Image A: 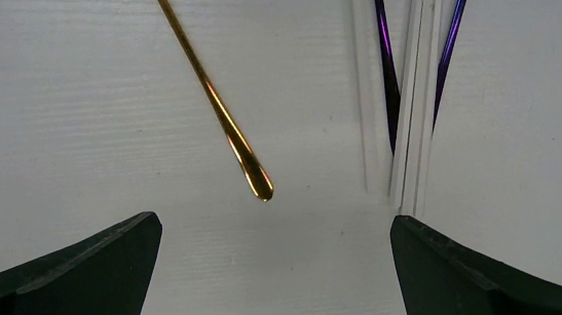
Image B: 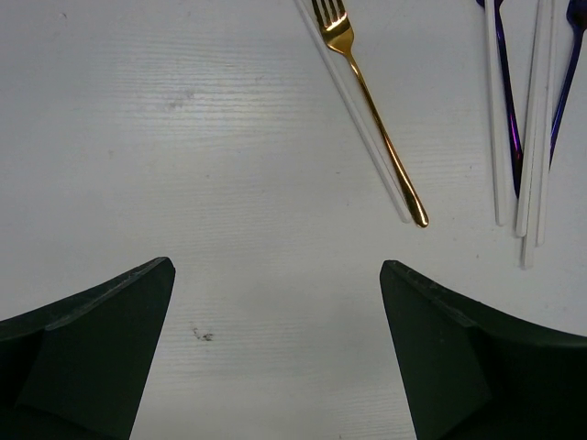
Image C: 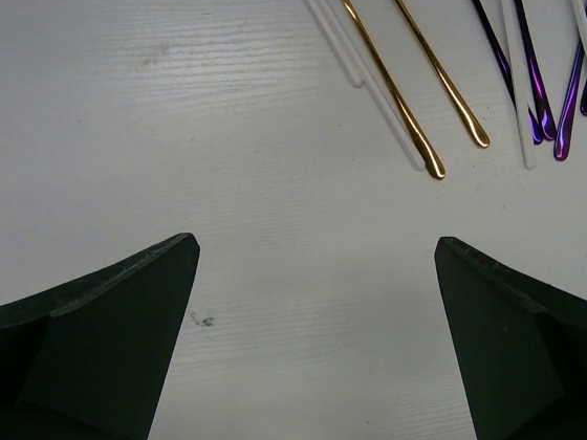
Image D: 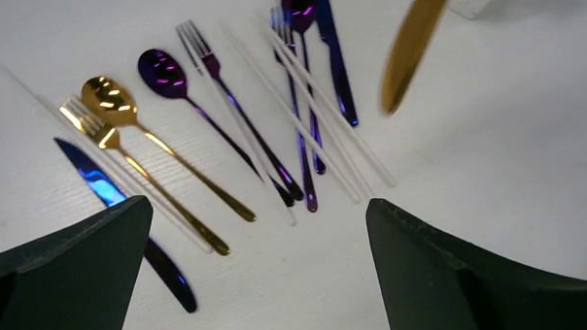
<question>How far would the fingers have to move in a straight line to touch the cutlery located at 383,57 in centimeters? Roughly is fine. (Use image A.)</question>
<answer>14 cm</answer>
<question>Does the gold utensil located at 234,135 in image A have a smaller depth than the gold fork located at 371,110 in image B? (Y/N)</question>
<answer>Y</answer>
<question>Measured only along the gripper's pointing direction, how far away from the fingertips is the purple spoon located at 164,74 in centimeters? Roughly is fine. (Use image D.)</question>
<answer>22 cm</answer>
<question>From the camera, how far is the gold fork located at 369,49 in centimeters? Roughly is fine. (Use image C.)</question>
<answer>28 cm</answer>
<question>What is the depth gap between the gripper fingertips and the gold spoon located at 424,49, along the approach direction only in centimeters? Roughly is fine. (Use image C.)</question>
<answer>18 cm</answer>
